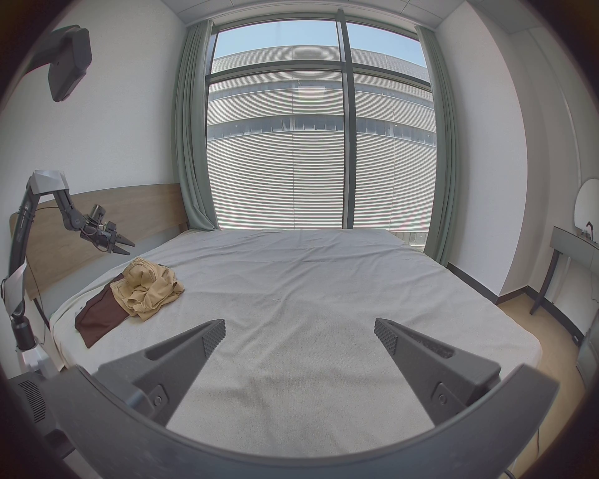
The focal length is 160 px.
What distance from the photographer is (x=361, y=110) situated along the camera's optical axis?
3.869 feet

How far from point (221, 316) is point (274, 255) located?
1.576 feet

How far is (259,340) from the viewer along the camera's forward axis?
373 mm

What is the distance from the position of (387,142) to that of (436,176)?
0.575 meters

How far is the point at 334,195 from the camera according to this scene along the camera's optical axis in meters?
1.523

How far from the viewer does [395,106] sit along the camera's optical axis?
1.137 m

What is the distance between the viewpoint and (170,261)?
2.531 ft

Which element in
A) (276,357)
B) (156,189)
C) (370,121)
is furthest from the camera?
(370,121)

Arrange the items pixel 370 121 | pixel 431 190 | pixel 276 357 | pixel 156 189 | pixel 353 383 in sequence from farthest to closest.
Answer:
pixel 431 190 → pixel 370 121 → pixel 156 189 → pixel 276 357 → pixel 353 383

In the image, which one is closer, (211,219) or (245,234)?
(245,234)

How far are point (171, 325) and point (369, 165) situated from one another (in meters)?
1.679

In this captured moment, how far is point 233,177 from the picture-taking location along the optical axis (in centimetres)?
143.3

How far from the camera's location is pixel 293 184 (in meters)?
1.482

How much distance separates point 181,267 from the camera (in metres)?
0.730

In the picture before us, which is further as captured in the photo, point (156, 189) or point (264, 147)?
point (264, 147)

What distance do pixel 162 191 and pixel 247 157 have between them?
827 mm

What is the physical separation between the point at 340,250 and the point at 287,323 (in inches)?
24.00

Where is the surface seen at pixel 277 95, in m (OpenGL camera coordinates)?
(-0.204, 1.377, -1.223)

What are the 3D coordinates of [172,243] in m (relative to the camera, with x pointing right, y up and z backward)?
(-0.996, -0.026, -1.079)

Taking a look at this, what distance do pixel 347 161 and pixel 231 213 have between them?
3.969ft

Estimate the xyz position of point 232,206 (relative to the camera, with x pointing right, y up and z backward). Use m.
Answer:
(-0.659, 0.324, -1.511)

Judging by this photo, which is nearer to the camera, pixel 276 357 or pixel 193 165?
pixel 276 357

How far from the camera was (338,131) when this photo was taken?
4.400 feet
